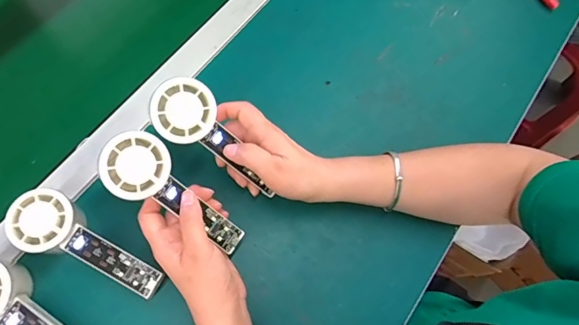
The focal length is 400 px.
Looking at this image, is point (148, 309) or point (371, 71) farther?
point (371, 71)

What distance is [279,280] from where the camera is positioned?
417 mm

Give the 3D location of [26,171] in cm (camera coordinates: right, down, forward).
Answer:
(-53.3, 1.8, 78.5)

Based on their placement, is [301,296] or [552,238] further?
[301,296]

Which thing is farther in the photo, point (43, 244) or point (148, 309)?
point (148, 309)

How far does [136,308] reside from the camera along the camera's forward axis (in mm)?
397

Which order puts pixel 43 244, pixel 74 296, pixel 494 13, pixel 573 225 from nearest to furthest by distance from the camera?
pixel 573 225, pixel 43 244, pixel 74 296, pixel 494 13

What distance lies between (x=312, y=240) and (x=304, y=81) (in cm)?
19.5

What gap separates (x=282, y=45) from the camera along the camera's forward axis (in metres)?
0.52

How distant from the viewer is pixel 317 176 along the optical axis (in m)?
0.38

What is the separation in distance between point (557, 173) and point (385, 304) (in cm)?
19.8

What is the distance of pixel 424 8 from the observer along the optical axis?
1.786 feet

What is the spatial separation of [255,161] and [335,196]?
0.291ft

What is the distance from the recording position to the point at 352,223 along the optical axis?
44.0 cm

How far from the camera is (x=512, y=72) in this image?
0.52 m

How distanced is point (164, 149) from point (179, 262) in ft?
0.32

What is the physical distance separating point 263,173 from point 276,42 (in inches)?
9.12

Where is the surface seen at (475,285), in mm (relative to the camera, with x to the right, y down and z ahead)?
(505, 335, 1161)

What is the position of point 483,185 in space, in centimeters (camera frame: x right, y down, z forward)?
(18.6, 2.1, 40.3)

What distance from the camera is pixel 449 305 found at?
0.52m

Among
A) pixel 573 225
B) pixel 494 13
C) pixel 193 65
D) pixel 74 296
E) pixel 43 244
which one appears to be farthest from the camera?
pixel 494 13

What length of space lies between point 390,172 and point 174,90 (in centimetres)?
21.9

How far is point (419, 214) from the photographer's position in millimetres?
430
